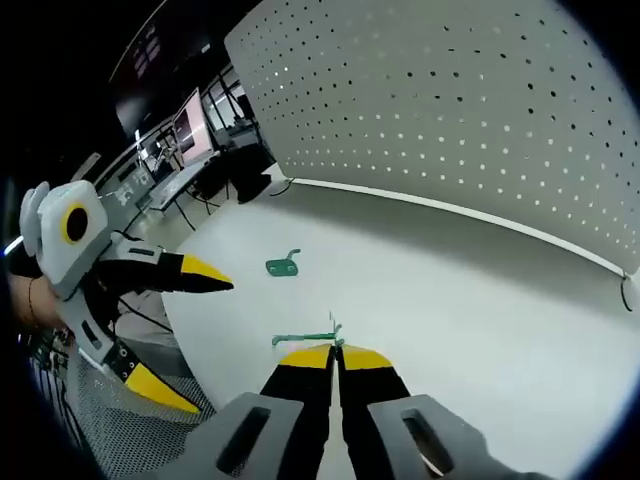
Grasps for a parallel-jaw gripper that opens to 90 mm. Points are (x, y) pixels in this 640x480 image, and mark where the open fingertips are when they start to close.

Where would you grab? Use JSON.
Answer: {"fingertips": [[263, 273], [306, 268]]}

